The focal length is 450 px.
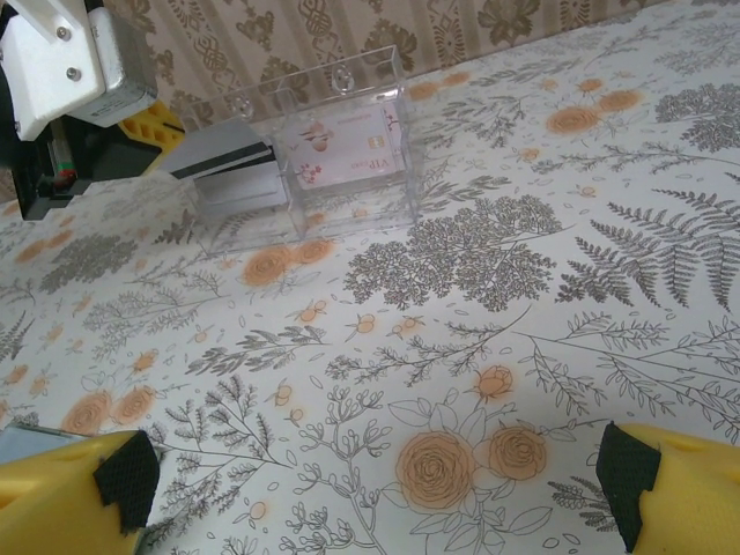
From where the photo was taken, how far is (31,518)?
0.201 ft

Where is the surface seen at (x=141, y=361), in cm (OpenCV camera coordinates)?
(-18.0, 6.5, 34.8)

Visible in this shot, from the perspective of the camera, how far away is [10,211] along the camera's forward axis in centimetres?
65.9

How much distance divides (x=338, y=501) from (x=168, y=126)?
266mm

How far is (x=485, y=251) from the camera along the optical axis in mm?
311

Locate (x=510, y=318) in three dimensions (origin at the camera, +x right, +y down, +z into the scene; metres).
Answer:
(0.082, 0.025, 0.269)

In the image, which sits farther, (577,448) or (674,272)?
(674,272)

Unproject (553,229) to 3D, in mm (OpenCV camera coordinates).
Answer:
(122, -32, 304)

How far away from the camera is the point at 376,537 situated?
0.695 feet

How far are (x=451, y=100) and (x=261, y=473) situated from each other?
0.387 metres

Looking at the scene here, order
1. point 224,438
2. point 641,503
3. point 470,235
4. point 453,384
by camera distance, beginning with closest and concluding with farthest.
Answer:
point 641,503 → point 453,384 → point 224,438 → point 470,235

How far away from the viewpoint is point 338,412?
0.263 metres

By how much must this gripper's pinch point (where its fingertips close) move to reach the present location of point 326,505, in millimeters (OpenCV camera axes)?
(-25, 81, 136)

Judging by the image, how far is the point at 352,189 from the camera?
388mm

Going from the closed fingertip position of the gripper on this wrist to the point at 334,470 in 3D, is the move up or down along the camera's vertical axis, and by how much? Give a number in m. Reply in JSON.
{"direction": "down", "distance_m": 0.067}

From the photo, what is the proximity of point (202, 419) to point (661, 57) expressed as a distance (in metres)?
0.479

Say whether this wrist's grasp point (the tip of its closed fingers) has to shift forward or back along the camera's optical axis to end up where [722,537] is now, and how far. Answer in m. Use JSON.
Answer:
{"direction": "back", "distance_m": 0.030}

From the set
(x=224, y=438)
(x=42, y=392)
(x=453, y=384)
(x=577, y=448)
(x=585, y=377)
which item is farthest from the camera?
(x=42, y=392)

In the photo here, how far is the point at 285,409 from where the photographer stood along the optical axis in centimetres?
27.6

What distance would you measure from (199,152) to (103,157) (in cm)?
10.5

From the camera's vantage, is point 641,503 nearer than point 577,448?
Yes

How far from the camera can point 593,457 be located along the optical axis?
20.6 cm

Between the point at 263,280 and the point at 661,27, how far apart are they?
1.459 feet

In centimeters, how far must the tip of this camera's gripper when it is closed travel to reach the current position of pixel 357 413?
17.2

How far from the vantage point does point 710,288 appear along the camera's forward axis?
24.1 cm

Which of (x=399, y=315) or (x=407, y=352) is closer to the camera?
(x=407, y=352)
